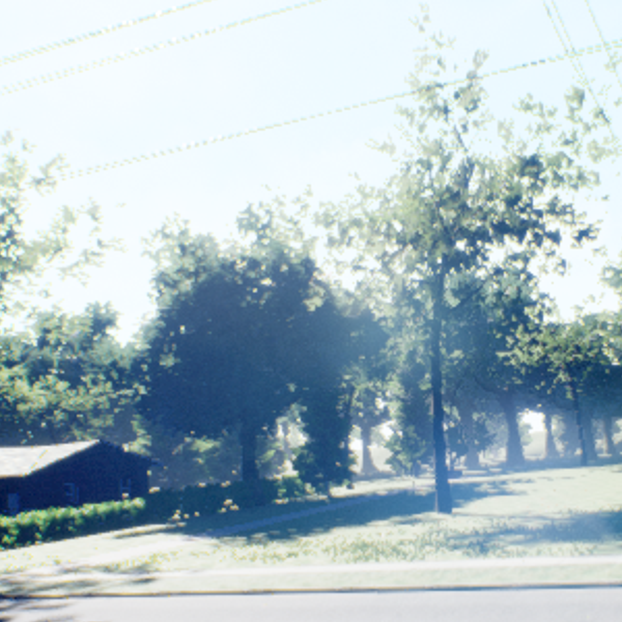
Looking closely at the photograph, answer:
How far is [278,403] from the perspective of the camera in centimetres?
5629

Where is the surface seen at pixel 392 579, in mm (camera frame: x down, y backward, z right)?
(6856, -16041, 2083)

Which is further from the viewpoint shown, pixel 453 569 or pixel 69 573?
pixel 69 573

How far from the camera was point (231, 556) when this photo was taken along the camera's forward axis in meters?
25.3

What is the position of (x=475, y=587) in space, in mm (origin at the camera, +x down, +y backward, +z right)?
(6361, -14076, 3745)

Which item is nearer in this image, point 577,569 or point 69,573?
point 577,569

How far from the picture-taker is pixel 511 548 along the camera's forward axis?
19128 mm

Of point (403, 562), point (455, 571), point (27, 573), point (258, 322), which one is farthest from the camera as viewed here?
point (258, 322)

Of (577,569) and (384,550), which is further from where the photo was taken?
(384,550)

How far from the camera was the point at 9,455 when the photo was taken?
5366 cm

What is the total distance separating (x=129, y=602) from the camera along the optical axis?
1841 centimetres

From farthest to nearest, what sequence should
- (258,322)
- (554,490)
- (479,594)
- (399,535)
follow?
(258,322)
(554,490)
(399,535)
(479,594)

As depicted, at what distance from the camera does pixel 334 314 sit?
6218cm

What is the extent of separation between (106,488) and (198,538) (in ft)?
76.1

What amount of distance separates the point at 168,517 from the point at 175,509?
1.23 meters

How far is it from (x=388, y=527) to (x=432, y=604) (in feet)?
54.3

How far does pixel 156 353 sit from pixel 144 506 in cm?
1229

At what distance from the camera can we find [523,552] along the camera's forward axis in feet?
58.8

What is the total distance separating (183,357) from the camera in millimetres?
54610

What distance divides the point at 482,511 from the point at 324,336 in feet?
104

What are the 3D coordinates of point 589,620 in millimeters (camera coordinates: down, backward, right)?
(5424, -10281, 4823)

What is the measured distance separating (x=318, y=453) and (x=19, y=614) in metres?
45.7

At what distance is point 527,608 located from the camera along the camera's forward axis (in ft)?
38.5
